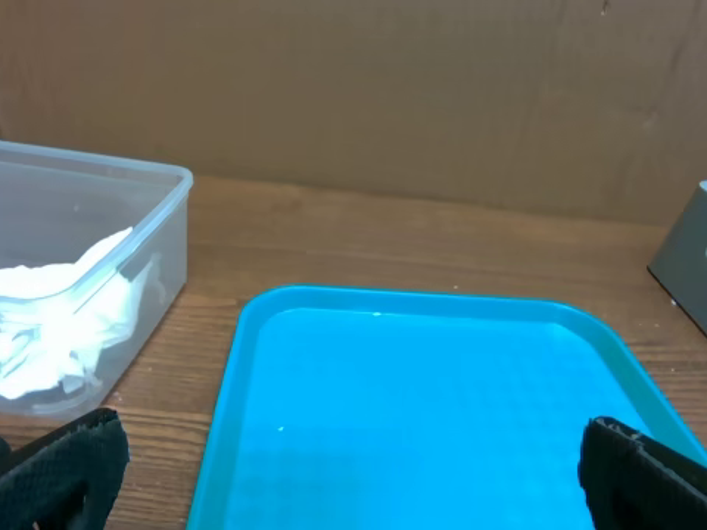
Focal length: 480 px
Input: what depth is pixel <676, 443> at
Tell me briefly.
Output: The range from the camera to pixel <676, 443> is 30.7 cm.
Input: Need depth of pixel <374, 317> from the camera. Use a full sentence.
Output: The distance between the camera and pixel <374, 317> comes out to 39.8 cm.
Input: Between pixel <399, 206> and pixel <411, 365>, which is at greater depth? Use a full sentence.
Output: Comparing pixel <411, 365> and pixel <399, 206>, the more distant object is pixel <399, 206>.
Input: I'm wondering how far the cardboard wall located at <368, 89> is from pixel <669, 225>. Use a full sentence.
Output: The estimated distance from the cardboard wall located at <368, 89> to pixel <669, 225> is 44.1 cm.
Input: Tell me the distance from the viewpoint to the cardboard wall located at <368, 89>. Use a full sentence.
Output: Looking through the camera, the cardboard wall located at <368, 89> is about 55.6 cm away.
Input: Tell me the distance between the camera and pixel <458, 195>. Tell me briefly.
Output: Pixel <458, 195> is at a depth of 62.3 cm.
